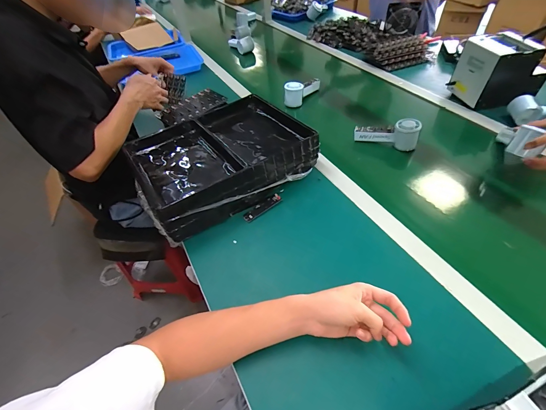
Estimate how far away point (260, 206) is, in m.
0.596
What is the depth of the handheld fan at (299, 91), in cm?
89.7
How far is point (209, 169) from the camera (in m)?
0.628
